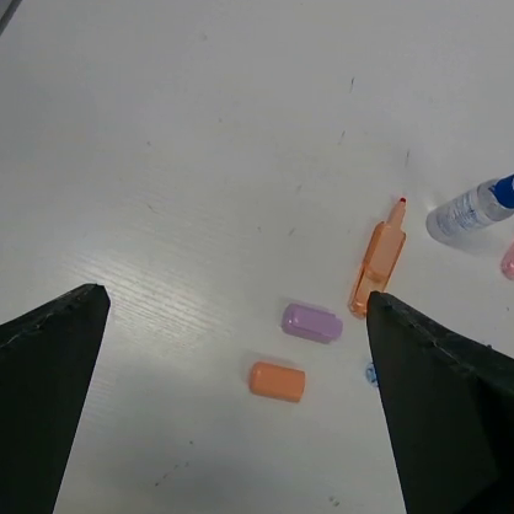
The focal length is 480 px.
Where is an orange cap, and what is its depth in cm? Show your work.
Pixel: (271, 381)
Endpoints: (250, 376), (303, 387)
Size in the image = sqrt((303 - 250)^2 + (387 - 376)^2) = 54 px
True size: about 4.1 cm
Distance from the camera = focal length * true size / size in the image = 480 * 4.1 / 54 = 36.4 cm
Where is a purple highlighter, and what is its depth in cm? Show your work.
Pixel: (315, 324)
Endpoints: (283, 316), (341, 330)
Size in the image = sqrt((341 - 283)^2 + (330 - 316)^2) = 60 px
True size: about 4.8 cm
Distance from the camera = focal length * true size / size in the image = 480 * 4.8 / 60 = 38.4 cm
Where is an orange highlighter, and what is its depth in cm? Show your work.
Pixel: (389, 240)
Endpoints: (359, 317), (403, 198)
Size in the image = sqrt((403 - 359)^2 + (317 - 198)^2) = 127 px
True size: about 11.3 cm
Distance from the camera = focal length * true size / size in the image = 480 * 11.3 / 127 = 42.7 cm
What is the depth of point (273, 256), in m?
0.399
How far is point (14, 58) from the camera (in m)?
0.399
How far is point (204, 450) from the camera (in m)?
0.357
